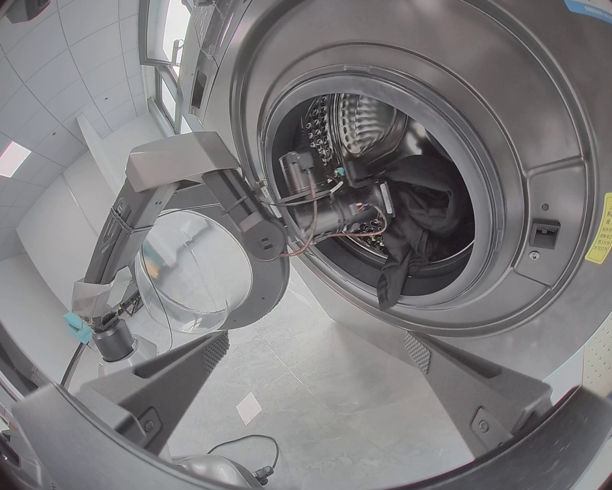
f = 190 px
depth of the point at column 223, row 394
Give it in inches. 23.3 in, roughly.
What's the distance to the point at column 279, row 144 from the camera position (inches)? The point at column 279, row 144 sits about 9.6 in away.
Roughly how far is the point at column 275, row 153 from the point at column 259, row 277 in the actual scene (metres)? Around 0.270 m.
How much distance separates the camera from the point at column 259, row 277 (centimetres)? Approximately 41.9 cm.
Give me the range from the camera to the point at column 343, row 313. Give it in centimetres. Estimated at 51.0 cm.
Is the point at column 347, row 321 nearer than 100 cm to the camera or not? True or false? True.
